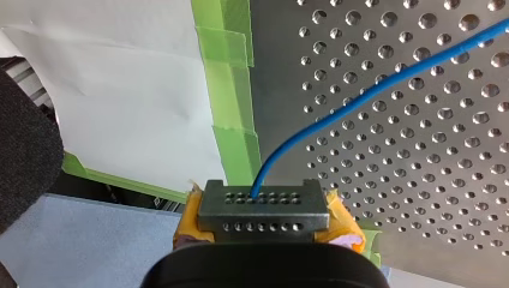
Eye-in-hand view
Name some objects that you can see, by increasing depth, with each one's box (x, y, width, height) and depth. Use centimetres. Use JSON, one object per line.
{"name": "green tape", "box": [196, 26, 51, 41], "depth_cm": 26.6}
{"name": "green tape", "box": [204, 60, 50, 73], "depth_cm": 29.0}
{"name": "white paper sheet", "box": [0, 0, 226, 192], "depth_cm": 34.6}
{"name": "green tape", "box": [363, 229, 19, 39], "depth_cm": 34.7}
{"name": "green tape", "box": [214, 127, 47, 58], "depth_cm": 34.7}
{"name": "green tape", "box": [62, 152, 125, 51], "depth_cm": 51.6}

